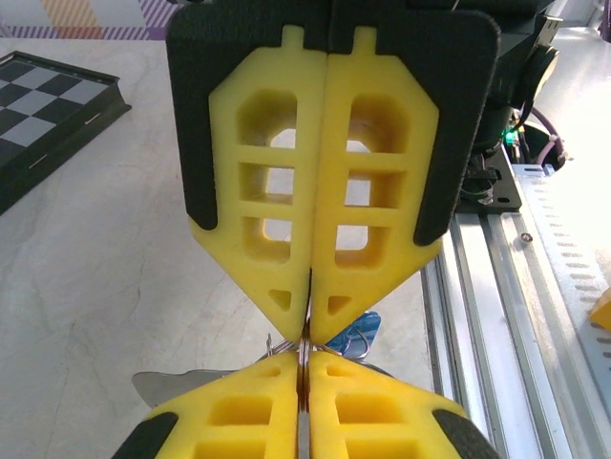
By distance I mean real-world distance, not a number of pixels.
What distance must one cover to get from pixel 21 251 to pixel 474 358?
1.309ft

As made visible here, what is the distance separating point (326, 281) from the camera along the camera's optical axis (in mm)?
79

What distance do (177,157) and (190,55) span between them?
38.1 centimetres

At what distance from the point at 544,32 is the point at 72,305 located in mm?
440

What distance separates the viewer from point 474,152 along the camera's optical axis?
0.377m

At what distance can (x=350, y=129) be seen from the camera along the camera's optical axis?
71 millimetres

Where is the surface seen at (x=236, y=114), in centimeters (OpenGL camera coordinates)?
(-1.1, 2.0, -6.5)

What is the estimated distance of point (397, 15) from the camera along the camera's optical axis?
0.185ft

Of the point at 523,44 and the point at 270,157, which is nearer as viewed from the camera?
the point at 270,157

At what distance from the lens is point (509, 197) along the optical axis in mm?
358

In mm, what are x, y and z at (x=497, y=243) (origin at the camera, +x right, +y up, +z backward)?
(177, -11, -334)

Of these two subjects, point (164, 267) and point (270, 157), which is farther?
point (164, 267)

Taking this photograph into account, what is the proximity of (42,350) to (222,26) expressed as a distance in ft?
1.043

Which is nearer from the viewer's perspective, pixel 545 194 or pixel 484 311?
pixel 484 311

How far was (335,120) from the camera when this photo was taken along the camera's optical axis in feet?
0.211

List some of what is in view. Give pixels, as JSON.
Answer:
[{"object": "blue key", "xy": [361, 335]}]

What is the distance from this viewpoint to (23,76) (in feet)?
1.507

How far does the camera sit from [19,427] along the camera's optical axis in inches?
9.92
